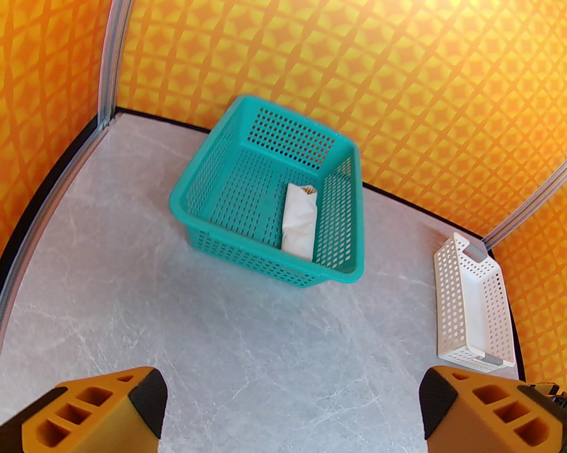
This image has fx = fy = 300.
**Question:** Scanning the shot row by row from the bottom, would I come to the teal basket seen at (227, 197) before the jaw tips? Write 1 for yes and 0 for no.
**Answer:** 0

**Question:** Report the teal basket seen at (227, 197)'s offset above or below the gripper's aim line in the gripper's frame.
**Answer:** down by 3.5 inches

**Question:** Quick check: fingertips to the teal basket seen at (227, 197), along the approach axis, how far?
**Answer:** 16.5 inches

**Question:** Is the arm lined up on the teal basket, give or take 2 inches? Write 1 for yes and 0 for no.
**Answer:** 0

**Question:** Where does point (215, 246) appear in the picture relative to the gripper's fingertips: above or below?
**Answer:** above

